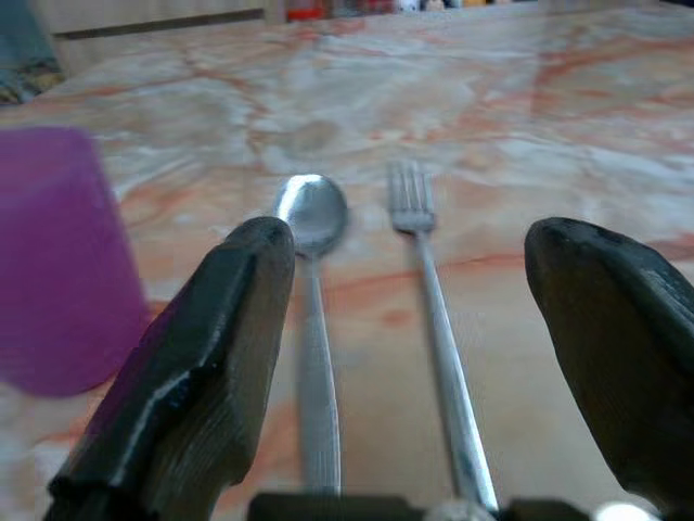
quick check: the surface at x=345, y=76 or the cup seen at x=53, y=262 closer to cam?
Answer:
The cup seen at x=53, y=262, I think.
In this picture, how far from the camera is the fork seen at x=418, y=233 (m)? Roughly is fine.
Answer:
It's about 0.23 m away.
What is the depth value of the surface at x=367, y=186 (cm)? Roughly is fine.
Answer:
28 cm.
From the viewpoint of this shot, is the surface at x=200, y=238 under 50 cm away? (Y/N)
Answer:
Y.
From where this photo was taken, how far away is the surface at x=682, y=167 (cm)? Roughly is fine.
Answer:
The surface at x=682, y=167 sits about 27 cm away.
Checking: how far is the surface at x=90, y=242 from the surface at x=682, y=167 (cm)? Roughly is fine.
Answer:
That's roughly 32 cm.
